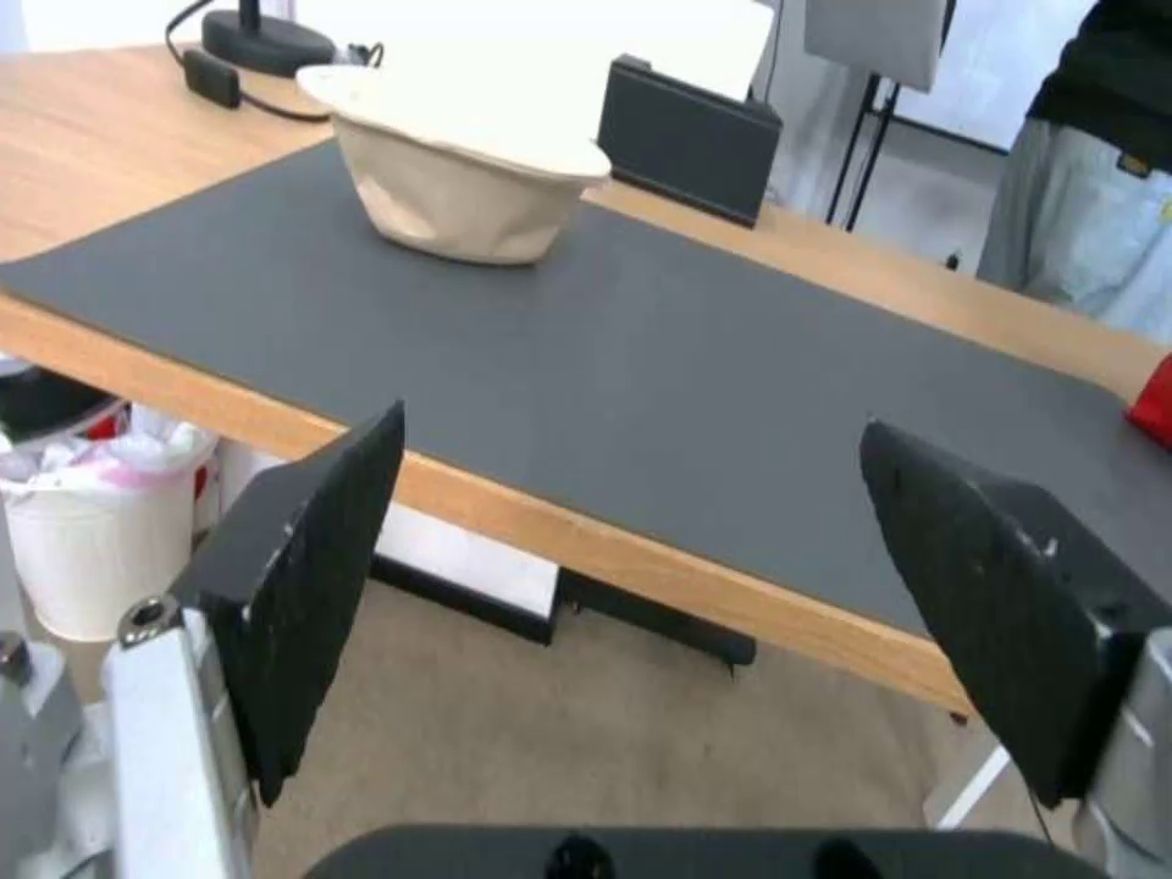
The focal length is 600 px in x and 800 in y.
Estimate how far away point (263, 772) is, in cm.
8.3
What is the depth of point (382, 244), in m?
0.418
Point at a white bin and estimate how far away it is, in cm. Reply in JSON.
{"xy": [95, 551], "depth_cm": 88.8}
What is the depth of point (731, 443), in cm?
35.2
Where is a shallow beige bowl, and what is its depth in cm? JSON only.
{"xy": [458, 178], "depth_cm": 37.7}
